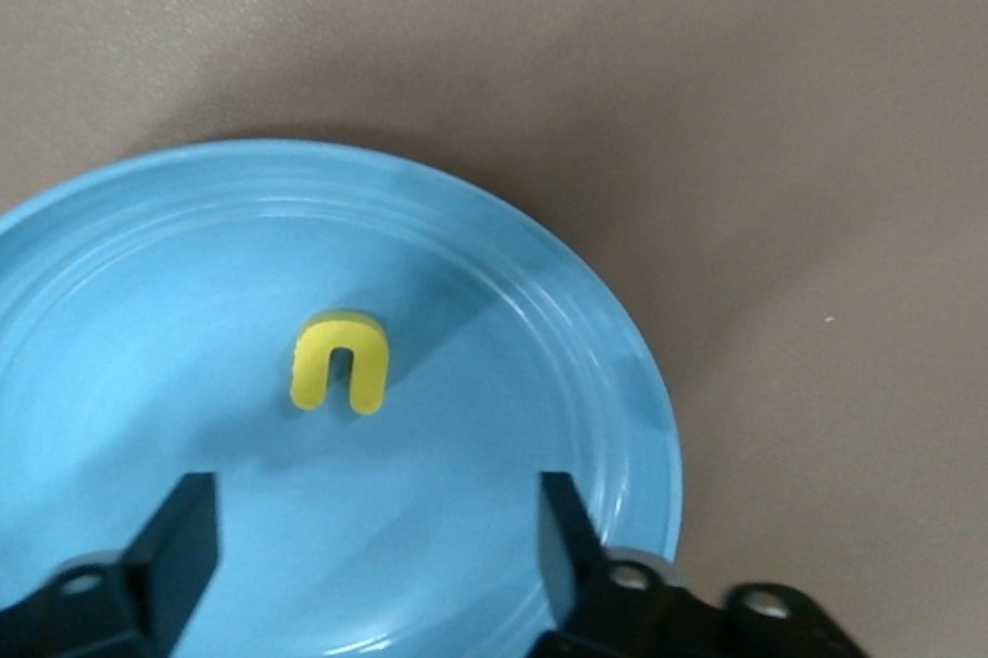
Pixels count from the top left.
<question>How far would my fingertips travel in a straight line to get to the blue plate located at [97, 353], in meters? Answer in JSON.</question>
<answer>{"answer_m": 0.078}</answer>
